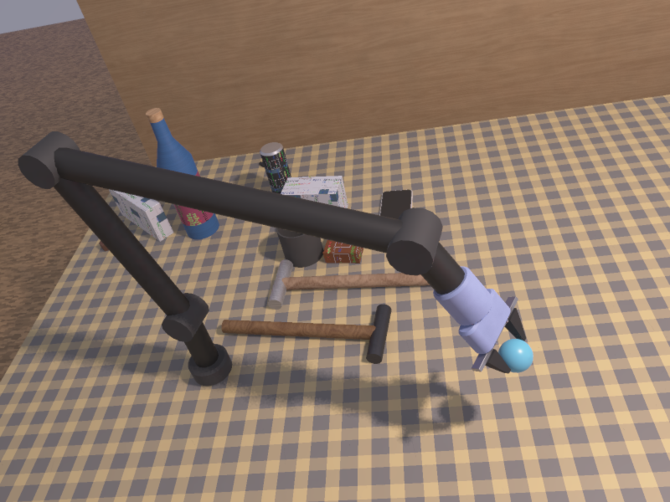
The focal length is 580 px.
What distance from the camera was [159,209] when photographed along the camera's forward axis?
1.30 meters

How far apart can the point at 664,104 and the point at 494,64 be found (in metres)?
0.43

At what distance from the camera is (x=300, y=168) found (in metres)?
1.46

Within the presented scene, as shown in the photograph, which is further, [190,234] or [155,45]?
[155,45]

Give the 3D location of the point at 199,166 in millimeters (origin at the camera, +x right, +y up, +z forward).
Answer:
(-362, 225, 1562)

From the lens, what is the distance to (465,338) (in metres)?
0.70

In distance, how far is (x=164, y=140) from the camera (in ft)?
3.85

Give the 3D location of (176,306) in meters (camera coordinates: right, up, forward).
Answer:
(-0.243, -0.085, 0.891)

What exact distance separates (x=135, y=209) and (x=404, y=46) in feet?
2.67

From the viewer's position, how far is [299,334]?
102.1 cm

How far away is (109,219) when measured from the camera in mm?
809

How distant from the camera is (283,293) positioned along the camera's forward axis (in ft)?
3.62

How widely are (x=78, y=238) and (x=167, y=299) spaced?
205.5cm

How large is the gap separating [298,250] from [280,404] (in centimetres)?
32.6

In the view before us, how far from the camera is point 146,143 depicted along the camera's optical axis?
1.79 meters

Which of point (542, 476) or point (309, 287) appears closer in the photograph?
point (542, 476)

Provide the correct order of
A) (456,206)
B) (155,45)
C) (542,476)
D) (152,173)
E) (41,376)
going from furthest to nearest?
(155,45) > (456,206) > (41,376) > (542,476) > (152,173)
